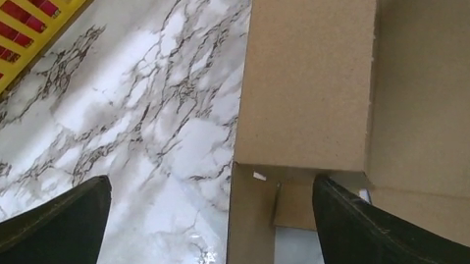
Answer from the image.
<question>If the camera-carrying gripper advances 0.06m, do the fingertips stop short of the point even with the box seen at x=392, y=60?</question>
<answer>Yes.</answer>
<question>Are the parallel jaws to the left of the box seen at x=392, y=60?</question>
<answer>Yes.</answer>
